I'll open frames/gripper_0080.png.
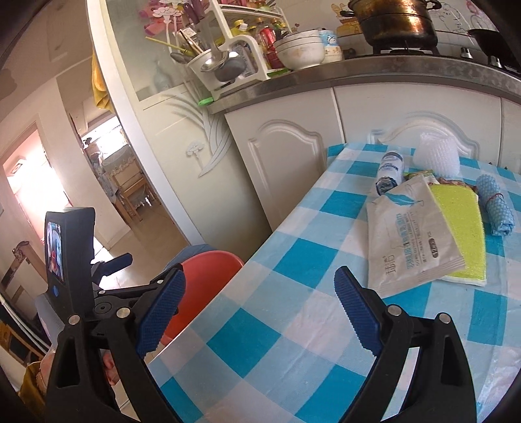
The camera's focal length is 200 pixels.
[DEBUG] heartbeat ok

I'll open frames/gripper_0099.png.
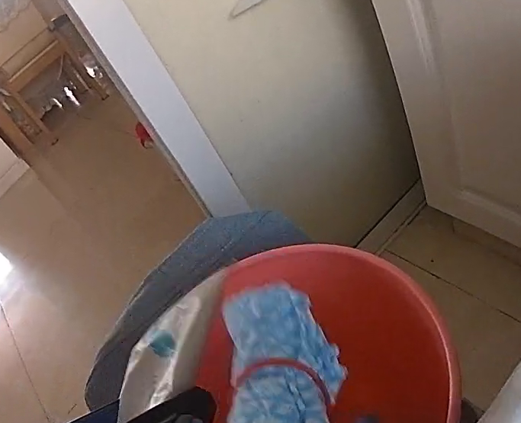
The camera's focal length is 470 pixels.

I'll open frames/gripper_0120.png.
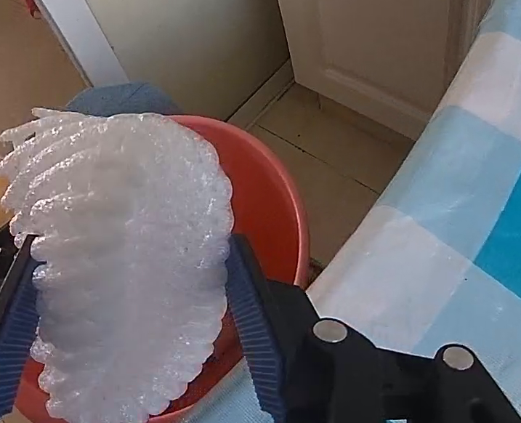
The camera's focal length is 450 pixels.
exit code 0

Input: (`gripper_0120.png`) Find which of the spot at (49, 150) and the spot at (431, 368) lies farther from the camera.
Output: The more distant is the spot at (49, 150).
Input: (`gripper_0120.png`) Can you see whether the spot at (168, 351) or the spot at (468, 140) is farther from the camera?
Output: The spot at (468, 140) is the more distant one.
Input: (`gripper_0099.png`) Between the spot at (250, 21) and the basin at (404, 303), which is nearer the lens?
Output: It looks like the basin at (404, 303) is nearer.
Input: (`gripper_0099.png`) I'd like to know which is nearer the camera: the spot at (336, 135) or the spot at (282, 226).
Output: Pretty sure it's the spot at (282, 226).
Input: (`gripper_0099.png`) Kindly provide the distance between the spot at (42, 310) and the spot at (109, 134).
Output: It's about 93.6 cm.
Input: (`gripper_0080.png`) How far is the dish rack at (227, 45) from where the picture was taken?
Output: Somewhere near 41.4 cm.
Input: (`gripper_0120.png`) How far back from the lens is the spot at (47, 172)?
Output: Estimated at 11.1 cm.
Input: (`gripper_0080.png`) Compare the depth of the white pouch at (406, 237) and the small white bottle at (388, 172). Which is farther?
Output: My answer is the small white bottle.
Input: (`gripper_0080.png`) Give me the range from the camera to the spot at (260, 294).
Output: 20.2 cm from the camera.
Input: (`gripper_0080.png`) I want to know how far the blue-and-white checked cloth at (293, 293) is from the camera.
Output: The blue-and-white checked cloth at (293, 293) sits about 19.1 cm away.
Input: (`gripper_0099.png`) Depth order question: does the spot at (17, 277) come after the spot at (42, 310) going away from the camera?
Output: Yes.
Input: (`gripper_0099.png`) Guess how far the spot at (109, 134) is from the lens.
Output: Looks like 202.3 cm.
